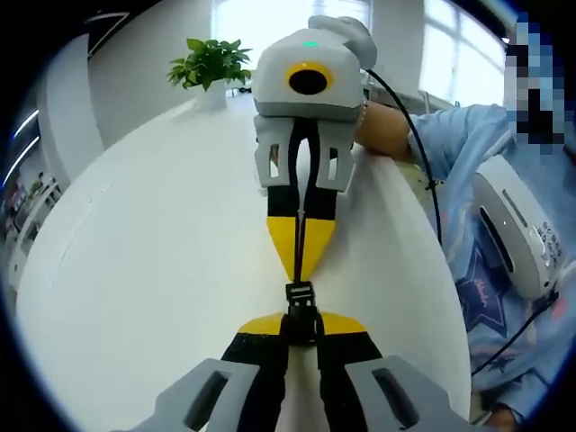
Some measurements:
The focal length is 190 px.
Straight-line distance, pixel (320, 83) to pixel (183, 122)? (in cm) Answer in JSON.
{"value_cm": 67.4}
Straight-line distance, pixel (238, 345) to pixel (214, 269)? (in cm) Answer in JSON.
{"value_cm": 9.4}
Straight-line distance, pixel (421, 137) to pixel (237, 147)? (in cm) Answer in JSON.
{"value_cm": 32.5}
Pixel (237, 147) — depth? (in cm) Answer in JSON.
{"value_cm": 32.1}
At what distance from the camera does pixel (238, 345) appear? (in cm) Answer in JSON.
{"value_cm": 7.0}
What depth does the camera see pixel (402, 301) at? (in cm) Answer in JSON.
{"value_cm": 13.0}
